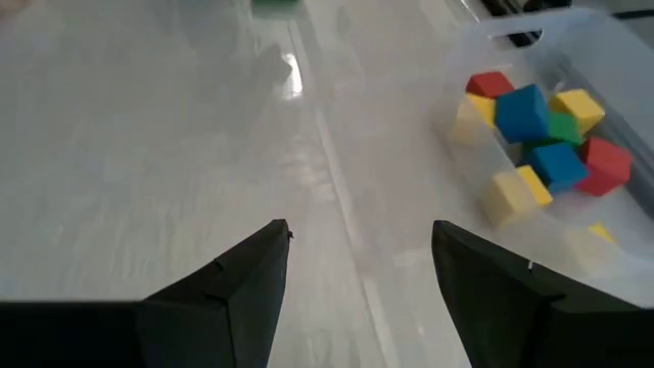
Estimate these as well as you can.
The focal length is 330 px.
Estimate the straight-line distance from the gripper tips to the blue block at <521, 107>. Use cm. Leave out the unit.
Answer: 21.1
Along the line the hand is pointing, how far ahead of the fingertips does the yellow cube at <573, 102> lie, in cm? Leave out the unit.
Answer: 18.8
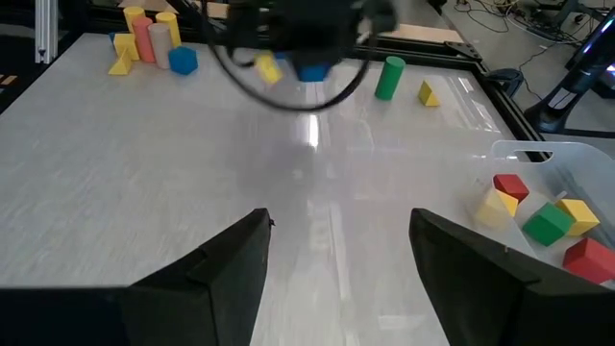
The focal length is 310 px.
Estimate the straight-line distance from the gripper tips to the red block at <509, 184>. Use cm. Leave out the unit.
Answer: 34.3
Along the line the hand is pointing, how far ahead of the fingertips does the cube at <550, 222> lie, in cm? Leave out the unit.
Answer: 20.4
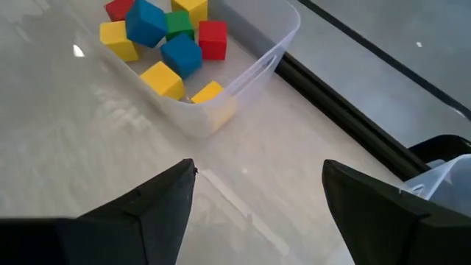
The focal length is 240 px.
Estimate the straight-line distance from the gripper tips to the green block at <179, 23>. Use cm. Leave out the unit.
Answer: 20.9
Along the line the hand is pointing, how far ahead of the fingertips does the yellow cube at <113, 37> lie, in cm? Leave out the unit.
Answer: 16.2
